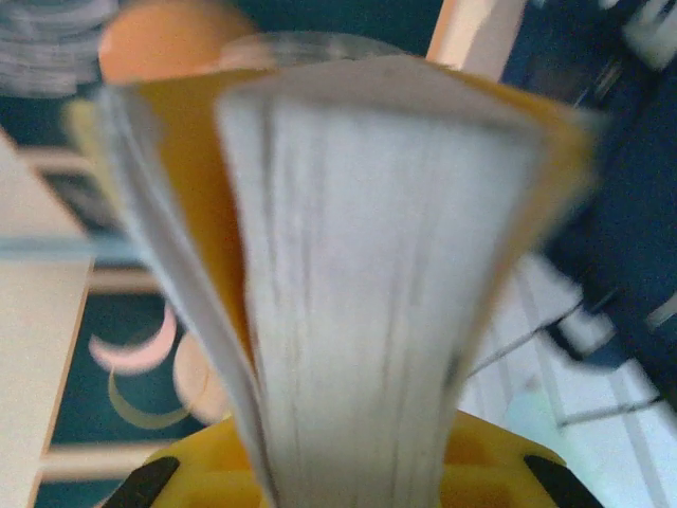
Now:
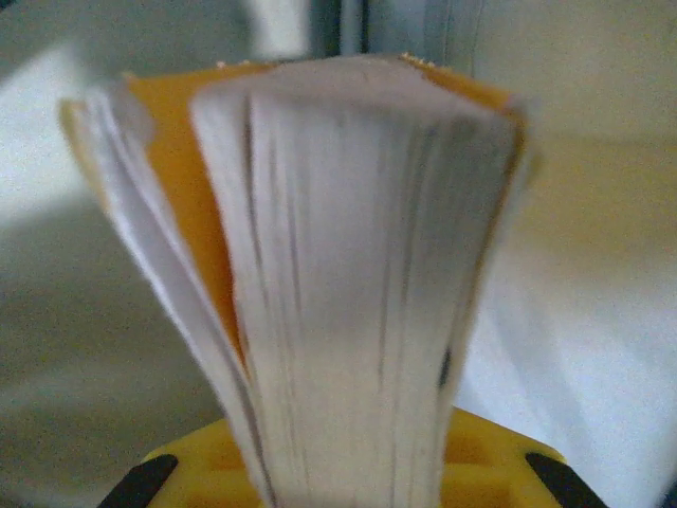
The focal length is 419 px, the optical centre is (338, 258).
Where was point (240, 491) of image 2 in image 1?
on the gripper
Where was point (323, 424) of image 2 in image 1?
moved
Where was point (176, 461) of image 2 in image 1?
on the gripper
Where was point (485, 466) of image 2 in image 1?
on the gripper
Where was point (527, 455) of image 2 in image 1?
on the gripper
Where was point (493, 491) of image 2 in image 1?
on the gripper
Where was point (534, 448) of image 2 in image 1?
on the gripper
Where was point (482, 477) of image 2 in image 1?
on the gripper
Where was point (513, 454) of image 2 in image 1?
on the gripper
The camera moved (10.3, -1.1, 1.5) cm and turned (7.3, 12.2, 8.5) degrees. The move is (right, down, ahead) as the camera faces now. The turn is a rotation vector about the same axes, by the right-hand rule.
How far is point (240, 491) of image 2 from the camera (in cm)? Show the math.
Same point in image 1: it moves with the camera, so can't triangulate
Depth by eye ≈ 5.8 cm
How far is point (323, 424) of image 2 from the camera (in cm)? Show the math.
Same point in image 1: it moved, so can't triangulate
Depth by eye ≈ 5.9 cm
